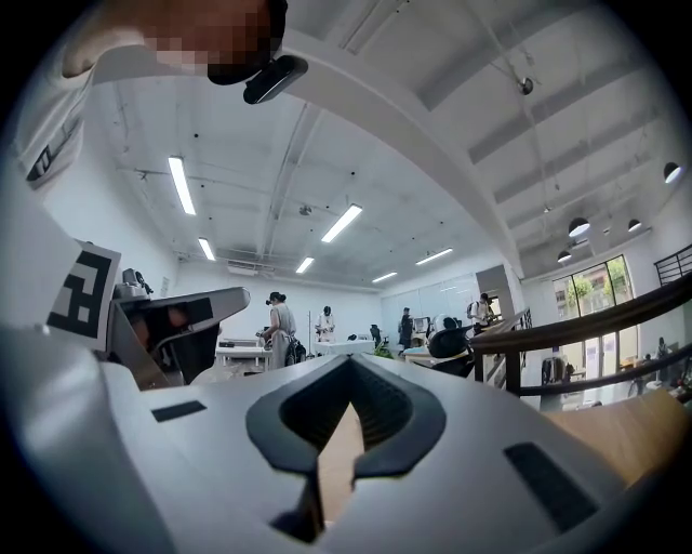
### How much is the distance from the spot at (242,365) to the spot at (261,199), in centimetres? Round it.
~412 cm

### What's the z-distance of the spot at (261,199) from the camera, in centimetres? Round it.
~281 cm

### Pick the farther one: the spot at (383,187) or the spot at (274,224).
the spot at (274,224)

### How much deeper does the spot at (202,264) sit in the image than the spot at (468,202), in centimetres? Round it.
~296 cm

### Checking: how far is the spot at (328,226) from my camera right now, in centimetres? Round it.
~407 cm

### Less than 600 cm from the camera: is that where the spot at (242,365) is? Reply YES or NO.
YES

### what is distance between the spot at (274,224) and the spot at (468,202)
Measure in centimetres. Round it.
~378 cm

### Estimate the distance that separates the spot at (202,264) and the spot at (328,226). Measure in centimetres. Round it.
~438 cm

